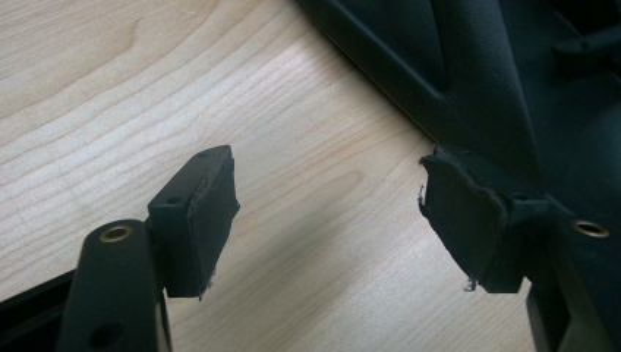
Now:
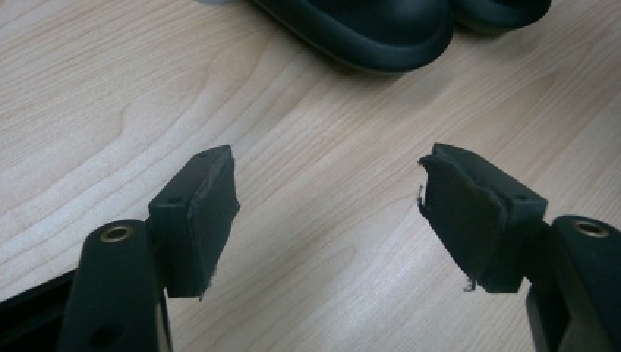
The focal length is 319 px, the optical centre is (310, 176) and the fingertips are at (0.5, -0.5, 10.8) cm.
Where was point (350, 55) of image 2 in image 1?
out of view
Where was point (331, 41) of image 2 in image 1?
out of view
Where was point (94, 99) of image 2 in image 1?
[107, 10]
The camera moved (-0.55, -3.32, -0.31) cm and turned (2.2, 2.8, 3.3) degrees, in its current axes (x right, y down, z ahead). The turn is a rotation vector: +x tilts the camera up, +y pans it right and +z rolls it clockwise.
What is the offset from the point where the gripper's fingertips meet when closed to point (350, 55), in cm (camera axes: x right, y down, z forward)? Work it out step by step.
Match in image 1: out of view, so can't triangulate
Depth ≈ 16.6 cm
Right of the camera = (x - centre x) · depth / focal length = (350 - 310) · 16.6 / 319 = 2.1 cm
Down from the camera = (y - centre y) · depth / focal length = (55 - 176) · 16.6 / 319 = -6.3 cm
From the fingertips = (right, down, depth) - fingertips = (2.1, -6.3, 16.6) - (0.5, -0.5, 10.8) = (1.6, -5.8, 5.8) cm
Would the fingertips close on that exact spot? no
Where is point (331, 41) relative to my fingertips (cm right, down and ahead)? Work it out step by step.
Match in image 1: out of view, so can't triangulate
Depth ≈ 16.6 cm
Right of the camera = (x - centre x) · depth / focal length = (331 - 310) · 16.6 / 319 = 1.1 cm
Down from the camera = (y - centre y) · depth / focal length = (41 - 176) · 16.6 / 319 = -7.0 cm
From the fingertips = (right, down, depth) - fingertips = (1.1, -7.0, 16.6) - (0.5, -0.5, 10.8) = (0.6, -6.5, 5.8) cm
Would the fingertips close on that exact spot? no
